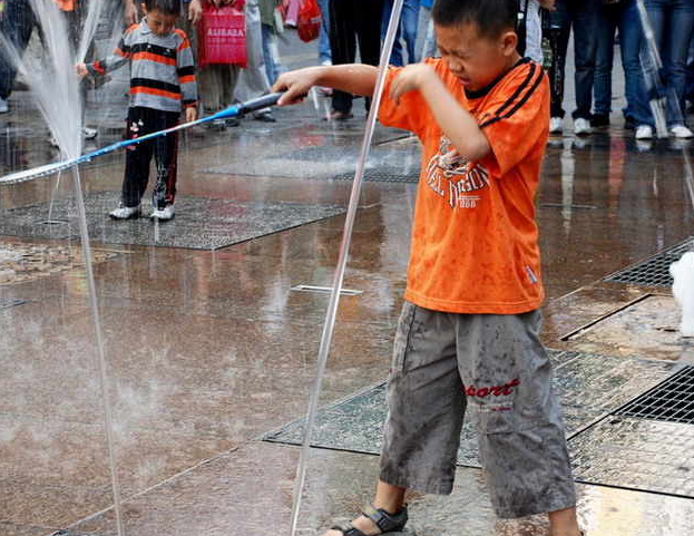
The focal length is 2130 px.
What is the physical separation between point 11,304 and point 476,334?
4.81 meters

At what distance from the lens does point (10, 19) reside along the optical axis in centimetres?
2051

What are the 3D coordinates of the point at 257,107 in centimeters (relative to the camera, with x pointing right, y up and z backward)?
(-22, 40, -535)

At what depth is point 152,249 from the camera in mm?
11660

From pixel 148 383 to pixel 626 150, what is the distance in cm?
976

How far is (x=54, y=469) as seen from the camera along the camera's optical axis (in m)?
6.49

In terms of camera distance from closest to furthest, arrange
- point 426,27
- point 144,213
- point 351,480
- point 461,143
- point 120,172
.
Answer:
1. point 461,143
2. point 351,480
3. point 144,213
4. point 120,172
5. point 426,27

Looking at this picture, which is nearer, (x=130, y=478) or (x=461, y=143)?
(x=461, y=143)

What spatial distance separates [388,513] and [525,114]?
1.17 m

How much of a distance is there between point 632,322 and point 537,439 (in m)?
3.79

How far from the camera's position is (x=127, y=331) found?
29.6 feet

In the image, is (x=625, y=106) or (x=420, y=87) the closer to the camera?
(x=420, y=87)

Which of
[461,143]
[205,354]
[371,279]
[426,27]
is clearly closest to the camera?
[461,143]

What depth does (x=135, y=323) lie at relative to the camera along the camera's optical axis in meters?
9.21

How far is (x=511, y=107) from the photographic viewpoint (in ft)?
16.8

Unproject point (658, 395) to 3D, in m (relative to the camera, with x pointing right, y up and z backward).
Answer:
(1.10, -0.45, -7.52)

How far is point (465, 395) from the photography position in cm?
555

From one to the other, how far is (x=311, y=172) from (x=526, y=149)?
1060 cm

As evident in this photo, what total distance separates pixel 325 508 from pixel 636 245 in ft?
18.8

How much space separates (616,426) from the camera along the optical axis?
22.9ft

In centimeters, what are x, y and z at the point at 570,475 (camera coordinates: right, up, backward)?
(56, -52, -536)

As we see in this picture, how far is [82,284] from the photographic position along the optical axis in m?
10.4

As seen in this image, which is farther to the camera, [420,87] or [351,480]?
[351,480]
